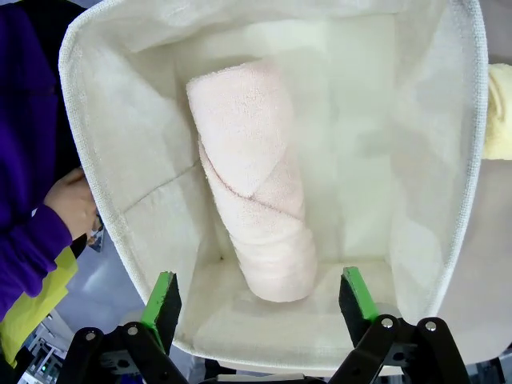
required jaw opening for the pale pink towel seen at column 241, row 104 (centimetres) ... 7
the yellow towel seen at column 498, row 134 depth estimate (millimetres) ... 154
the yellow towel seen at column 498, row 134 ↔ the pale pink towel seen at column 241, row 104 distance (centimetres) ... 19
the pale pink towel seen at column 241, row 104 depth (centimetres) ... 18
